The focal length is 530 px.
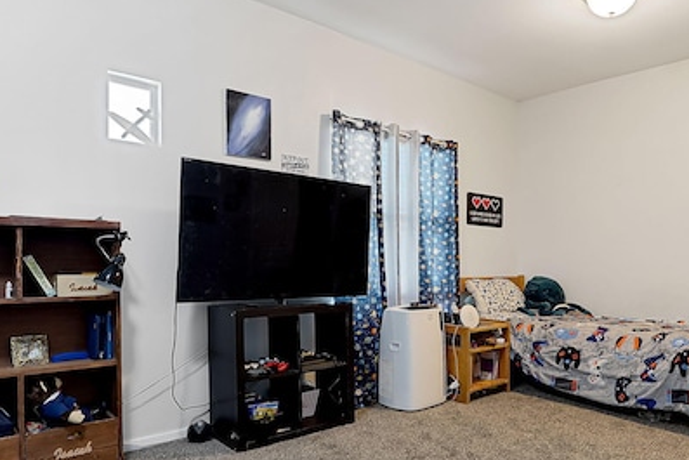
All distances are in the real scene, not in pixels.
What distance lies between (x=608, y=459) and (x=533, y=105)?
11.5 ft

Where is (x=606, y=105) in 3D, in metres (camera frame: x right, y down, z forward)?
(2.30, -1.09, 4.36)

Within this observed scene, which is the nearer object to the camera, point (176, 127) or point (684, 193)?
point (176, 127)

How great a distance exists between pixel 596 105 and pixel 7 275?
4.34 metres

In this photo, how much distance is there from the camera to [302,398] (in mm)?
3174

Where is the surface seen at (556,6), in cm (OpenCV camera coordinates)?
(131, -137, 315)

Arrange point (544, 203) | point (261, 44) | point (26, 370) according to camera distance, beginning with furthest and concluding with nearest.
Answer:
point (544, 203), point (261, 44), point (26, 370)

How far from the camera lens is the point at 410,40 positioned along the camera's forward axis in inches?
150

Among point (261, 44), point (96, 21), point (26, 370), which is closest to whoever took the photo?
point (26, 370)

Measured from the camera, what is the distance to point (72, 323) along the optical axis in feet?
9.18

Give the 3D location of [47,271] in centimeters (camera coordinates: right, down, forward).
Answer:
(-137, 21, 274)

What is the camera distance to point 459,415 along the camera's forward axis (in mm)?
3269

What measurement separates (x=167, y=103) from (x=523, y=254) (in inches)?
132

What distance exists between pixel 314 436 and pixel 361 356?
749 millimetres

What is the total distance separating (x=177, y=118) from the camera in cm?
315

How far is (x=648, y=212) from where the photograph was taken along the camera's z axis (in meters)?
4.02

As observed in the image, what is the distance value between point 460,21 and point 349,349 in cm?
224

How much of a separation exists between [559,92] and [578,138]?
1.61 ft

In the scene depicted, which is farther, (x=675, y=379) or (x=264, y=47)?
(x=264, y=47)

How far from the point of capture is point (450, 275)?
4.19m

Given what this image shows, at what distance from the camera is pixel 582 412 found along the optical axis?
10.6 feet

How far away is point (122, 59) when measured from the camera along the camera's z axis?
2.98m
